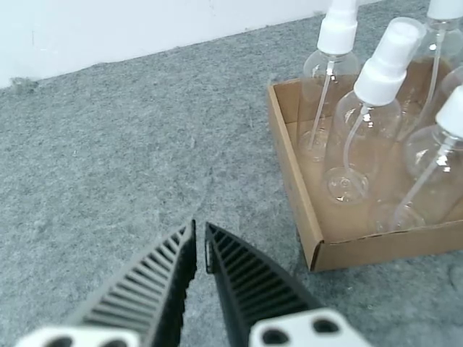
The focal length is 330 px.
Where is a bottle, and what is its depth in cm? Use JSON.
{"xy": [365, 126], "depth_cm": 20.9}
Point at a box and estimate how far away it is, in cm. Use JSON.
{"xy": [328, 220], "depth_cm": 27.1}
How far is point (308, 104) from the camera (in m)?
0.266
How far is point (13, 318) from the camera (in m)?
0.256
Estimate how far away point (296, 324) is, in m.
0.074
